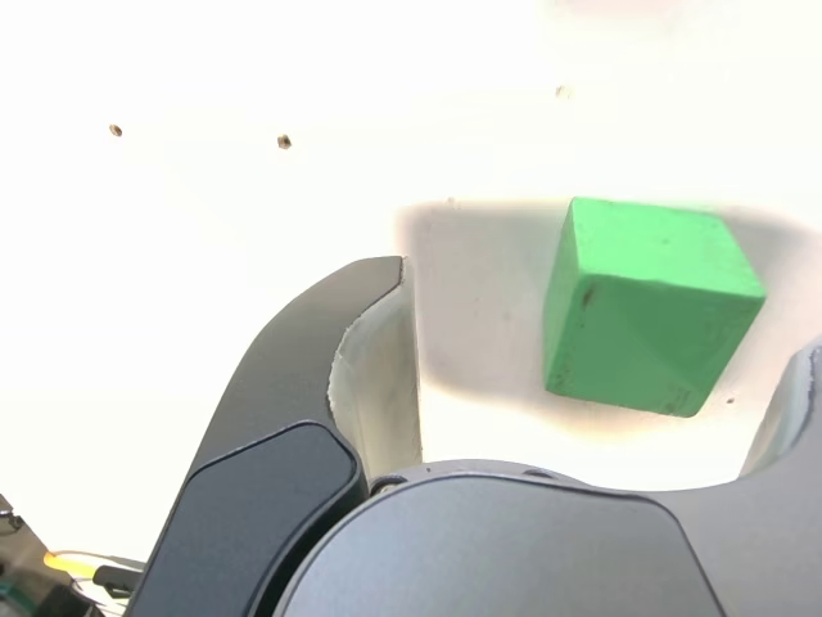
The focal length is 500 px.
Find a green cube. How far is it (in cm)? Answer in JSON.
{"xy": [655, 298], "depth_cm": 11.1}
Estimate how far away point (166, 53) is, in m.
0.143
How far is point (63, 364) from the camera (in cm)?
24.8
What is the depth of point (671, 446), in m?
0.192
